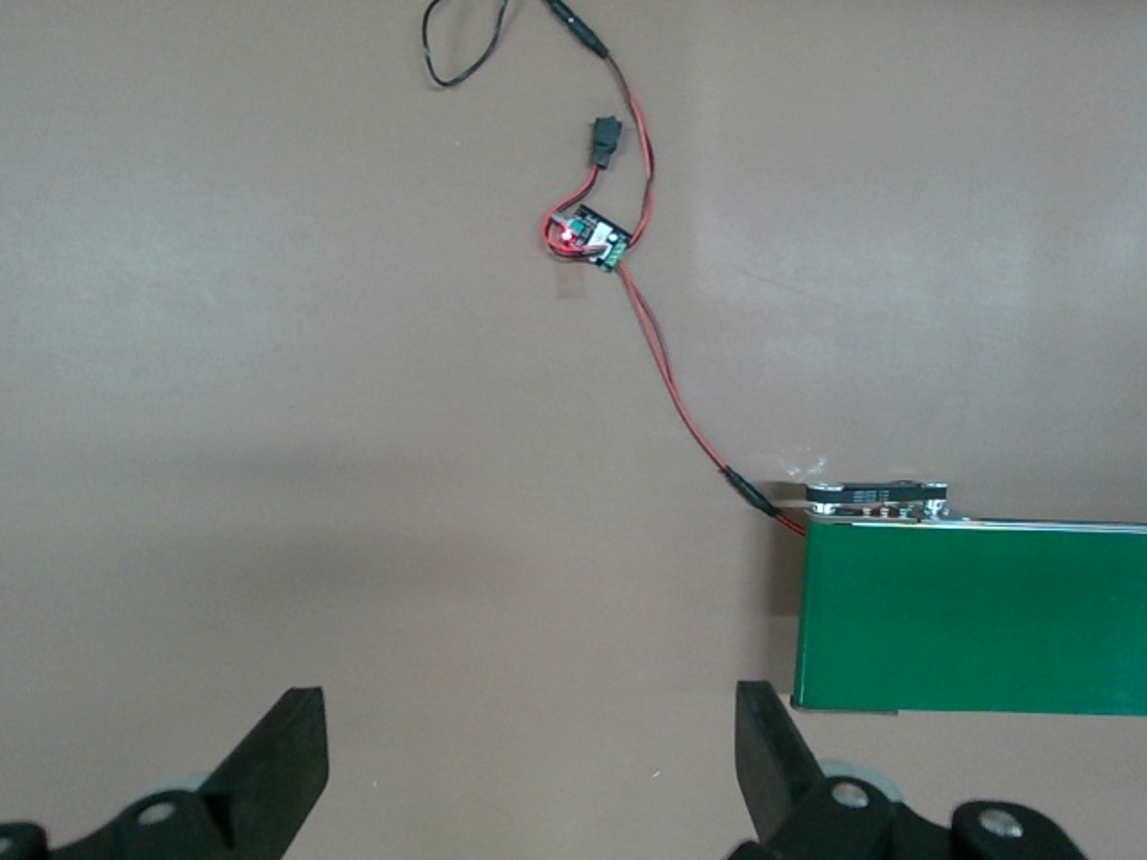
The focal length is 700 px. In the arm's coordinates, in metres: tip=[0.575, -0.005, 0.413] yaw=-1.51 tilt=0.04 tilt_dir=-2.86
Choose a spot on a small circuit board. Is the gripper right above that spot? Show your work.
Small circuit board: at (586, 232)
Going straight down, the gripper lands at: (563, 449)
Error right in the image: about 0.022 m
Error up in the image: about 0.176 m
Image right, in the arm's axes = (cos(yaw), sin(yaw)) = (cos(-1.51), sin(-1.51)) = (0.061, -0.998)
Image up, in the arm's axes = (-sin(yaw), cos(yaw)) = (0.998, 0.061)
Move = error right * image right + error up * image up = 0.022 * (0.061, -0.998) + 0.176 * (0.998, 0.061) = (0.177, -0.011) m
Goal = tip + move = (0.575, -0.005) + (0.177, -0.011) = (0.752, -0.016) m
Distance to move = sqrt(0.177^2 + (-0.011)^2) = 0.177 m
Lined up (within 0.02 m)? 0.177 >= 0.02, so no
